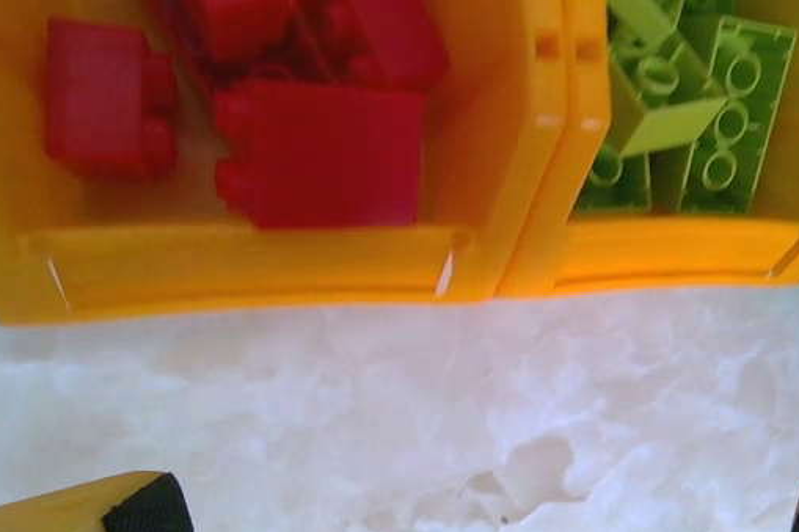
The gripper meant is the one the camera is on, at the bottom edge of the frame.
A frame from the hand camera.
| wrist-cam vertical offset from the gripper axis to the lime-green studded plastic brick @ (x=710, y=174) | 1.1 centimeters up. |
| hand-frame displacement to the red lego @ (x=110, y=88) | 9.0 centimeters to the left, 4.9 centimeters up, 8.0 centimeters forward. |
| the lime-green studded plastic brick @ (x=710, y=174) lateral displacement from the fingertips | 7.8 centimeters to the right. |
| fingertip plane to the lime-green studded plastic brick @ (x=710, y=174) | 14.1 centimeters. |
